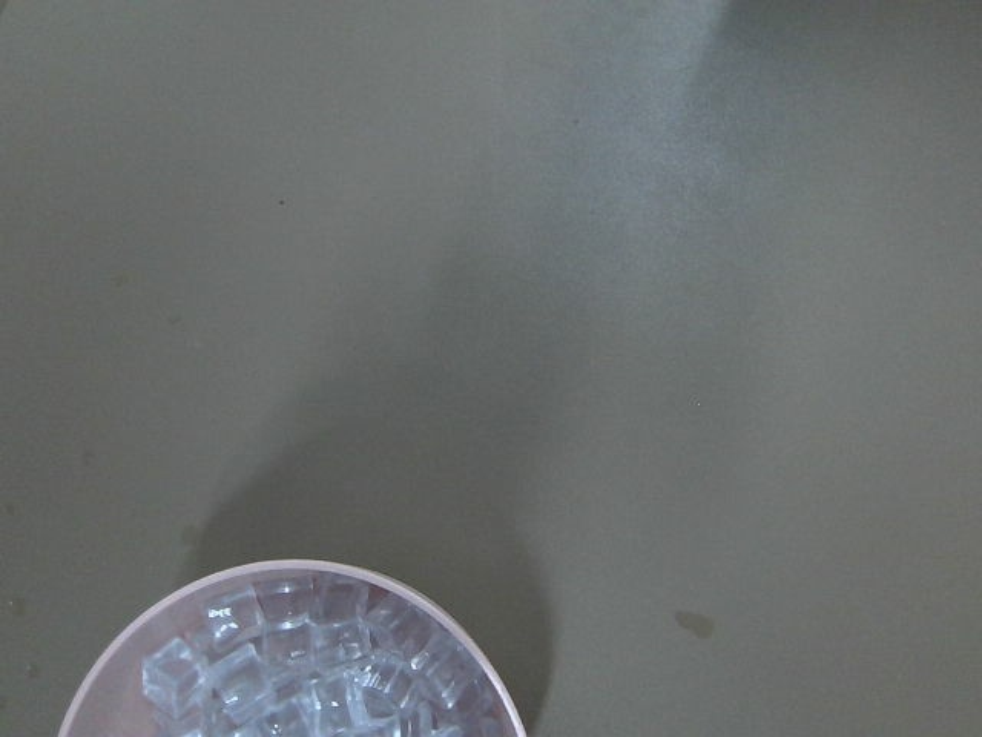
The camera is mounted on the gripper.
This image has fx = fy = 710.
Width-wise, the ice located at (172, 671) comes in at 29 mm.
